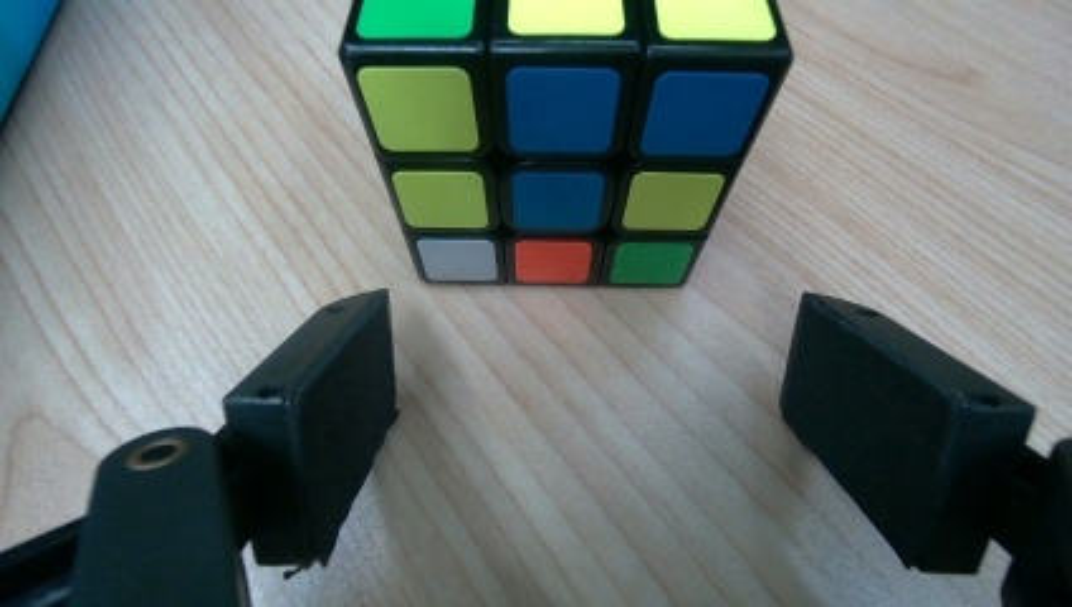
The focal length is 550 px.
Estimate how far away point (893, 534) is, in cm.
7.0
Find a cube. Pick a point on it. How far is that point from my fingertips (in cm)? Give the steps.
Where the fingertips would meet: pixel (578, 345), depth ≈ 11.2 cm
Cube: pixel (565, 115), depth ≈ 7.3 cm
Ahead = object depth - fingertip depth = 7.3 - 11.2 = -3.9 cm
Right of the fingertips ≈ -0.5 cm
Down from the fingertips ≈ -3.3 cm
Distance = sqrt(ahead^2 + right^2 + down^2) = sqrt((-3.9)^2 + (-0.5)^2 + (-3.3)^2) = 5.1 cm
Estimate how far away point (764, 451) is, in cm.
9.8
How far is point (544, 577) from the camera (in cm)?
8.9
